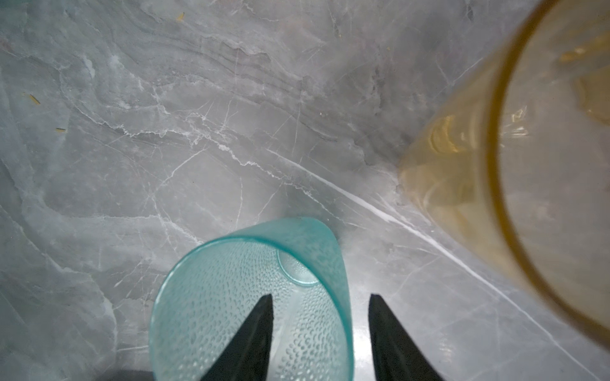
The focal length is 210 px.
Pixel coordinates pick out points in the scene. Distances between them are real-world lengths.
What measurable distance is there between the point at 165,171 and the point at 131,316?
142 millimetres

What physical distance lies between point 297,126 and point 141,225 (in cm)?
18.3

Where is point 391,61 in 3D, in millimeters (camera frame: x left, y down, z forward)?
(-62, -97, 180)

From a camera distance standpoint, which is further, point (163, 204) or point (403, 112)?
point (163, 204)

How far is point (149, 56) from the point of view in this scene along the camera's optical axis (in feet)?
0.697

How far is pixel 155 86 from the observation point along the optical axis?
0.695 feet

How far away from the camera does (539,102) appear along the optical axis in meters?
0.165

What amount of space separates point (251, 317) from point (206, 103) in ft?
0.629

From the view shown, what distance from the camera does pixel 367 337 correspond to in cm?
18.4

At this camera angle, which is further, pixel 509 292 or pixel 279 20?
pixel 279 20

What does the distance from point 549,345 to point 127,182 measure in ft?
1.291

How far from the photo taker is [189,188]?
207mm

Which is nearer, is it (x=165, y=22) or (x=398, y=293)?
(x=398, y=293)

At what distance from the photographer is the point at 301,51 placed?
7.52 inches

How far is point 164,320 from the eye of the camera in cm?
8.3

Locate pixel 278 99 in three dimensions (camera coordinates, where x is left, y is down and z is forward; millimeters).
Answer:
(36, -72, 194)

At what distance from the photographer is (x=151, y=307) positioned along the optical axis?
214 mm
